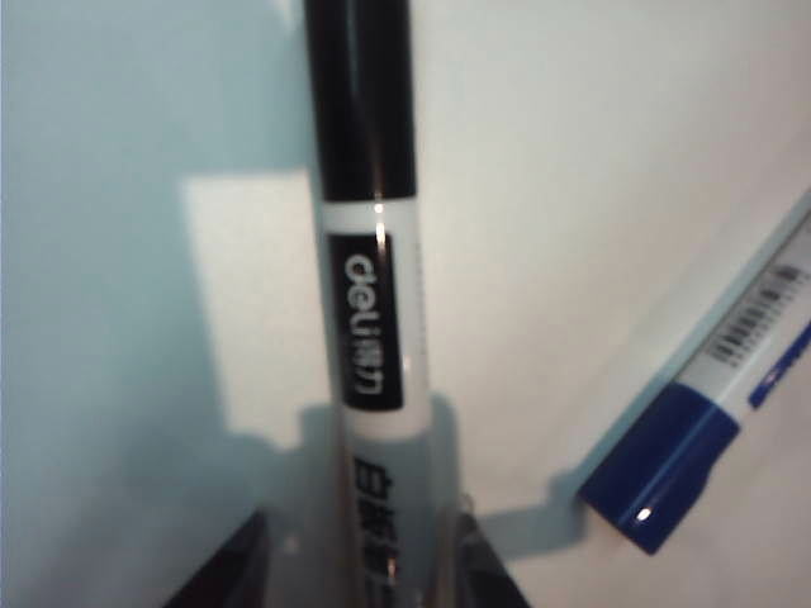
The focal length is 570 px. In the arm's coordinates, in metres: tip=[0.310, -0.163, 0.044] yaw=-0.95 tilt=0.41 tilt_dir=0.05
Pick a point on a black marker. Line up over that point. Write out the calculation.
Black marker: at (369, 253)
Going straight down, the gripper lands at: (358, 530)
Gap right in the image ≈ 0.000 m
Gap up in the image ≈ 0.047 m
Image right, in the arm's axes = (cos(yaw), sin(yaw)) = (cos(-0.95), sin(-0.95)) = (0.582, -0.813)
Image up, in the arm's axes = (-sin(yaw), cos(yaw)) = (0.813, 0.582)
Move = gap right × image right + gap up × image up = 0.000 × (0.582, -0.813) + 0.047 × (0.813, 0.582) = (0.038, 0.027) m
New position = tip + move = (0.310, -0.163) + (0.038, 0.027) = (0.348, -0.136) m
Distance to move = √(0.038² + 0.027²) = 0.047 m
Lined up to begin with (within 0.02 m)? 0.047 ≥ 0.02, so no
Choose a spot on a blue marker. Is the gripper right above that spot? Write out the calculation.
Blue marker: at (684, 443)
Going straight down, the gripper lands at: (358, 530)
Gap right in the image ≈ 0.064 m
Gap up in the image ≈ 0.009 m
Image right, in the arm's axes = (cos(yaw), sin(yaw)) = (cos(-0.95), sin(-0.95)) = (0.582, -0.813)
Image up, in the arm's axes = (-sin(yaw), cos(yaw)) = (0.813, 0.582)
Move = gap right × image right + gap up × image up = 0.064 × (0.582, -0.813) + 0.009 × (0.813, 0.582) = (0.045, -0.047) m
New position = tip + move = (0.310, -0.163) + (0.045, -0.047) = (0.355, -0.210) m
Distance to move = √(0.045² + (-0.047)²) = 0.065 m
Lined up (within 0.02 m)? 0.065 ≥ 0.02, so no
